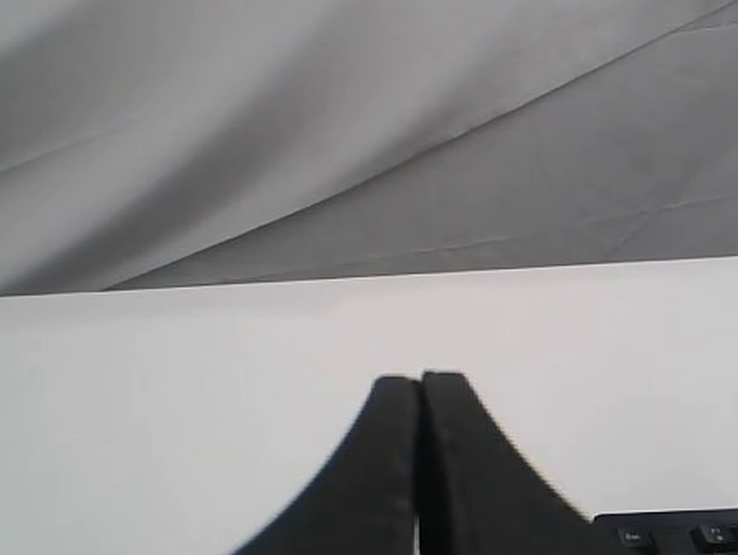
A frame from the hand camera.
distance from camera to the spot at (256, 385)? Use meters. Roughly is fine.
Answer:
About 0.41 m.
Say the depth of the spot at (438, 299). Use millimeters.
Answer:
About 455 mm.
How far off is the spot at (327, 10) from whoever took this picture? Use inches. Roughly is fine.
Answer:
About 26 in.
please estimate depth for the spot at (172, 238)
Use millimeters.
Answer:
About 784 mm.
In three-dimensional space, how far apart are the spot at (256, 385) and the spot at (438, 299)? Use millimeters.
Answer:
About 111 mm.
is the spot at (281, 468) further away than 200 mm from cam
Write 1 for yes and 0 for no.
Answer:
1
